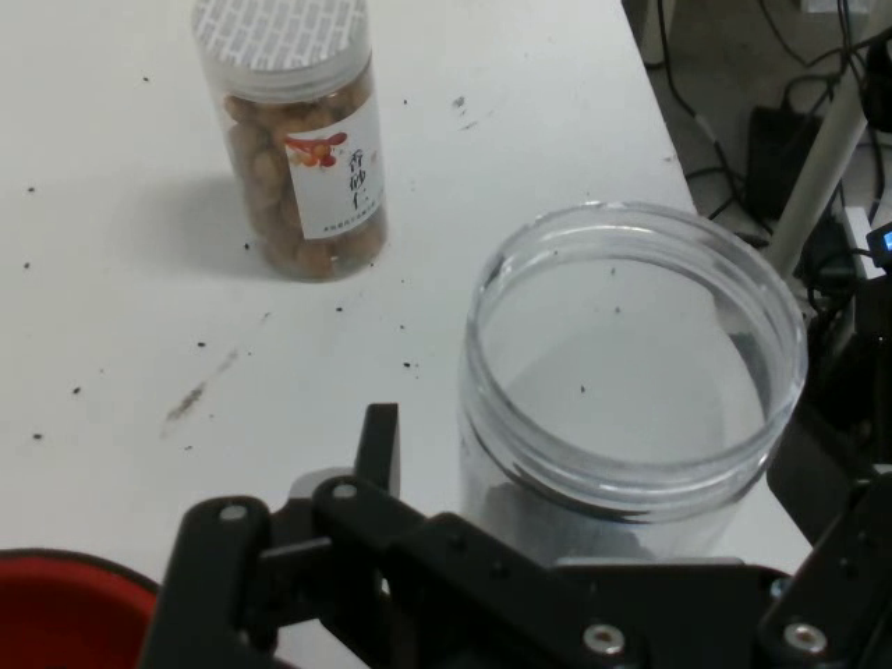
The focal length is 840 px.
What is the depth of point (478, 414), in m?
0.157
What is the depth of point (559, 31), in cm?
49.8
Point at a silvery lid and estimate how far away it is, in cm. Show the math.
Location: (268, 49)
Edge pixels: (201, 50), (370, 50)
Size in the image = 370 - 201 = 169 px
Actual size: about 6.0 cm
Distance from the camera = focal length * actual size / size in the image = 840 * 6.0 / 169 = 29.8 cm
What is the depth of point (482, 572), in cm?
10.8
